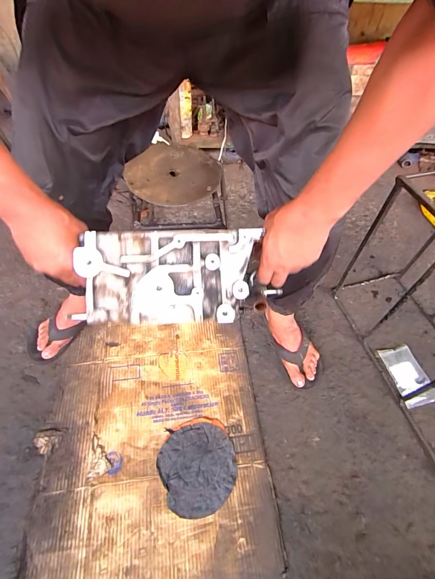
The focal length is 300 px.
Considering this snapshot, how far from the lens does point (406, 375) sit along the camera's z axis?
795 millimetres

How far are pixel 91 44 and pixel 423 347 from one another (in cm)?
99.7

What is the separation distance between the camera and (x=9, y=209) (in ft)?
1.115

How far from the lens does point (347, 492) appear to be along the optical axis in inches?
25.42

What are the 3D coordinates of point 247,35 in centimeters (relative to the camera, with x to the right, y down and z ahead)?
(3.8, -32.7, 38.7)

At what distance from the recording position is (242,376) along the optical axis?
77.3cm

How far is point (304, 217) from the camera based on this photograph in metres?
0.347

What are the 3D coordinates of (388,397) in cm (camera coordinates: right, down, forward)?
(43.2, 27.5, 76.4)

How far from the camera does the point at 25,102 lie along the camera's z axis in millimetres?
409

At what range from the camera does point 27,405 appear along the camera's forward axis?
0.712m

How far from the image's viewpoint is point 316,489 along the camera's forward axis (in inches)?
25.42

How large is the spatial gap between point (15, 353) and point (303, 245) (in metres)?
0.789

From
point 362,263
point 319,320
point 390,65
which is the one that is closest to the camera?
point 390,65

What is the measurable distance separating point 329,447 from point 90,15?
876mm

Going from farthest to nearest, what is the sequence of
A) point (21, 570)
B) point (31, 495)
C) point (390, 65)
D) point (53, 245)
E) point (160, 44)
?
point (31, 495), point (21, 570), point (160, 44), point (53, 245), point (390, 65)

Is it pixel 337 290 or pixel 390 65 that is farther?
pixel 337 290

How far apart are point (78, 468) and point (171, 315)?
487 mm

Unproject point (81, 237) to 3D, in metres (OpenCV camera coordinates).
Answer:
(-0.175, -0.066, 0.388)

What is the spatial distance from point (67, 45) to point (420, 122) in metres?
0.421

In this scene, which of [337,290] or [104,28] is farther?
[337,290]

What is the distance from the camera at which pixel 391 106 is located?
25.1cm

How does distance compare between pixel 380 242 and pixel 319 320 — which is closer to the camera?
pixel 319 320

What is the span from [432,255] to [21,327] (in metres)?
1.332
